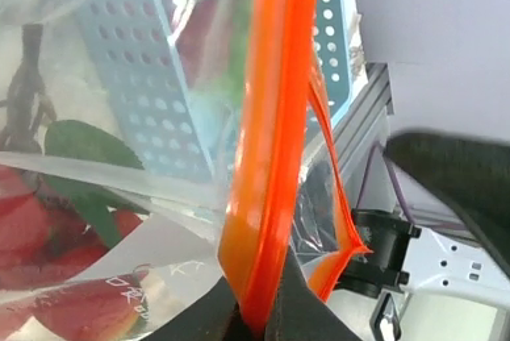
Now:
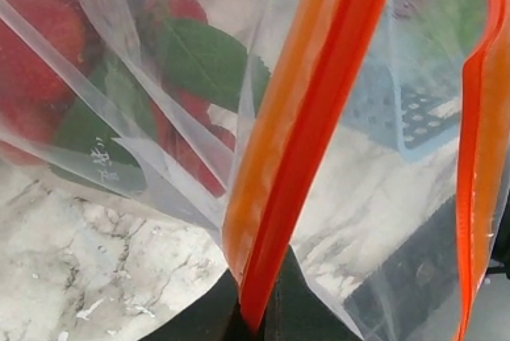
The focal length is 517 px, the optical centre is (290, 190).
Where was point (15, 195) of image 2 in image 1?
out of view
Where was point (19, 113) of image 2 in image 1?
out of view
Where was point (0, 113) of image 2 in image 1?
out of view
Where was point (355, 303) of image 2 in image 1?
out of view
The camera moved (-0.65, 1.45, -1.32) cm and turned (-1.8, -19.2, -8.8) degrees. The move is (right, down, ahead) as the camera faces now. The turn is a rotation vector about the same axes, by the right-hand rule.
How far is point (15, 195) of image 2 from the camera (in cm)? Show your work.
Match in image 1: out of view, so can't triangulate
Estimated depth ≈ 28.1 cm
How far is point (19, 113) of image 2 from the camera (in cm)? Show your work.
Match in image 1: out of view, so can't triangulate
Estimated depth ≈ 25.6 cm
